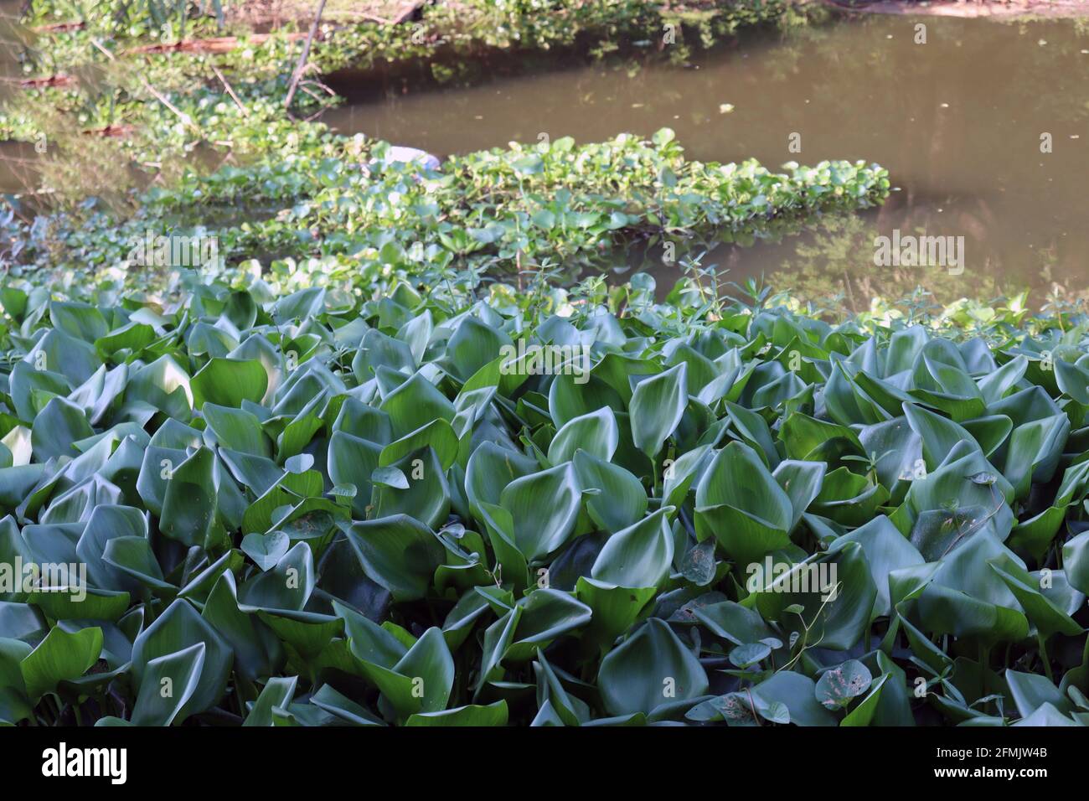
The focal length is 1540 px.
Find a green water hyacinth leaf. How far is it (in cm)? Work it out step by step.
Pixel: (743, 504)
Endpoints: (719, 450), (762, 555)
Span in pixels = sqrt((762 - 719)**2 + (555 - 450)**2) = 113 px
Real span ~ 13.0 cm
Distance = focal length * real span / span in pixels = 1540 * 13.0 / 113 = 177.2 cm
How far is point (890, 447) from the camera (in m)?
1.869
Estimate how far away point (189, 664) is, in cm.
170.9
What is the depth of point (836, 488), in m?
1.818
